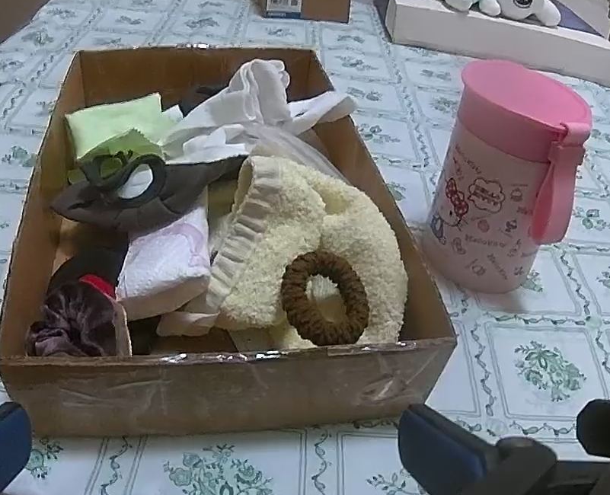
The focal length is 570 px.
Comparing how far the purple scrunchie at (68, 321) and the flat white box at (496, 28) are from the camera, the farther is the flat white box.
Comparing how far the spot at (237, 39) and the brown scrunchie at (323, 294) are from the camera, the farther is the spot at (237, 39).
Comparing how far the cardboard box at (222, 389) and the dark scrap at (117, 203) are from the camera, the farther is the dark scrap.
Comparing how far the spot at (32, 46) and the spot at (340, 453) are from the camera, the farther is the spot at (32, 46).
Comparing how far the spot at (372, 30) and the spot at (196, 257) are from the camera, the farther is the spot at (372, 30).
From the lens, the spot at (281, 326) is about 0.296 meters away.
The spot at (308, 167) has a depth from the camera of 0.339 meters.
